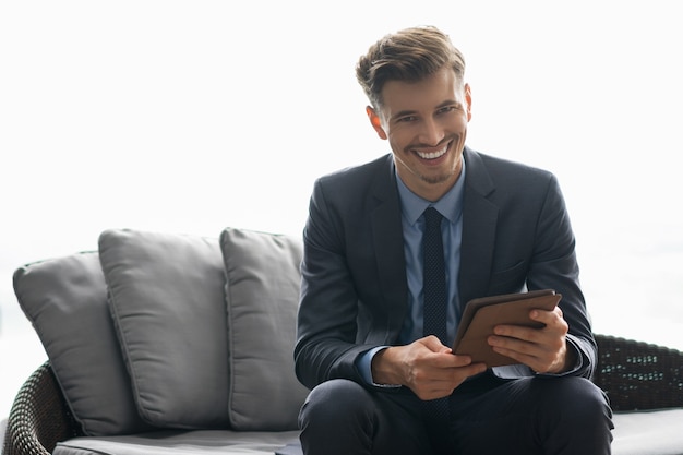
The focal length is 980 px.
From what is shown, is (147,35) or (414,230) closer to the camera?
(414,230)

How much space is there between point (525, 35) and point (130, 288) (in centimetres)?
183

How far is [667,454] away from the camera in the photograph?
2250 mm

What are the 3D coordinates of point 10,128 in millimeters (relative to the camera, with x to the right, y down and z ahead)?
(-1223, -367, 3615)

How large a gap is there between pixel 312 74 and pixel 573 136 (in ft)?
3.24

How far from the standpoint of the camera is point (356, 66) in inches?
85.4

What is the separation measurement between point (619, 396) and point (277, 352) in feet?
3.12

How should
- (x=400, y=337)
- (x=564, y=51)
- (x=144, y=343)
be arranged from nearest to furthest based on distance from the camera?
(x=400, y=337)
(x=144, y=343)
(x=564, y=51)

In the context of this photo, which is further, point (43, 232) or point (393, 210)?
point (43, 232)

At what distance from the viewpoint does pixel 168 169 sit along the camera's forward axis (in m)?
3.59

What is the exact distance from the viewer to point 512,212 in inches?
81.8

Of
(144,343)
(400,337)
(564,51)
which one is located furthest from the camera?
(564,51)

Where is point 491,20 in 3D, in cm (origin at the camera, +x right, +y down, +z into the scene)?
(55, -76, 360)

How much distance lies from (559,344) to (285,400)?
1.03 metres

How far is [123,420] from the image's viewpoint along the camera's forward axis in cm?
249

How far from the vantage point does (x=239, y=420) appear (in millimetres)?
2543

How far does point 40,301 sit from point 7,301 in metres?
1.42

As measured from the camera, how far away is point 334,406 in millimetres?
1773

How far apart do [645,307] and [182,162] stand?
5.98 ft

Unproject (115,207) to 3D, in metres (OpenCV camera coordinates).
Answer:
(-0.83, -0.07, 3.60)

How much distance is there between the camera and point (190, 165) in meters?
3.59

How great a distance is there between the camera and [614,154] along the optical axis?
3582 millimetres
